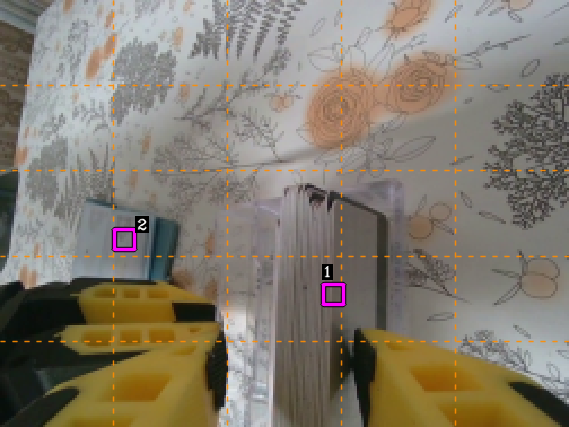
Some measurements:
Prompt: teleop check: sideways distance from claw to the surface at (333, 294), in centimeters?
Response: right by 1.3

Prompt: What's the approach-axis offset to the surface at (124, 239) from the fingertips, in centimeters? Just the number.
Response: 18.2

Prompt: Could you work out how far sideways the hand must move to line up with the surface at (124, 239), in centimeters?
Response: left by 13.4

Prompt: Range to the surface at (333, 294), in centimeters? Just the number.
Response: 10.2

